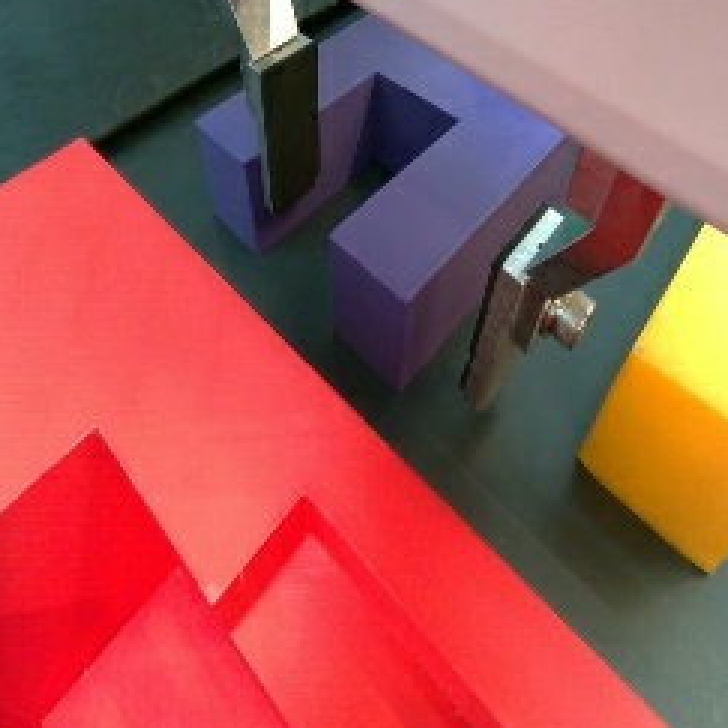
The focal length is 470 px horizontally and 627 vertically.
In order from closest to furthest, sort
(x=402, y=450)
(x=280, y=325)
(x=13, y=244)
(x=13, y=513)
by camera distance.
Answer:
(x=13, y=513) → (x=13, y=244) → (x=402, y=450) → (x=280, y=325)

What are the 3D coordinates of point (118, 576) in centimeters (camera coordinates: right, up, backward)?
(-5.1, -3.3, -9.5)

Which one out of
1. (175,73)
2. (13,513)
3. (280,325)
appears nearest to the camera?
(13,513)

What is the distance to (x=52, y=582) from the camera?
8.1 centimetres

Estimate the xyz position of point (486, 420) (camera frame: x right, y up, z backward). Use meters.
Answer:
(0.036, -0.013, -0.140)

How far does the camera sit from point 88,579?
0.088 m

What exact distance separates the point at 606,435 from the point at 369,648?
0.272 ft

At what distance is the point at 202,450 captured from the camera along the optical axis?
0.072m

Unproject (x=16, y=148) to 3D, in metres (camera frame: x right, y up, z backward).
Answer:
(-0.140, 0.065, -0.182)

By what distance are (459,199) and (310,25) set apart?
0.178m

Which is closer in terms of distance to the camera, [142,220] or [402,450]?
[142,220]

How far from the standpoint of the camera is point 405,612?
0.202ft

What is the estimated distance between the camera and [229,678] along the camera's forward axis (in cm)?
10.0

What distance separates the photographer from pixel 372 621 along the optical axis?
0.070 metres

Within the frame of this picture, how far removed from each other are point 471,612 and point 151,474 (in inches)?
1.92

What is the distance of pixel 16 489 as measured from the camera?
0.069 m

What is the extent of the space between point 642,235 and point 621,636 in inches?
2.84

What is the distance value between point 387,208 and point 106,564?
0.100 metres

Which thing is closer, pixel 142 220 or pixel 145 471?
pixel 145 471

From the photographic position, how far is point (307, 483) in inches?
2.75

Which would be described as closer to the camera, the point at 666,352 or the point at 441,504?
the point at 441,504

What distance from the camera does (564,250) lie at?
0.314ft

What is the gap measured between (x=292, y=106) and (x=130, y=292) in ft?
0.251
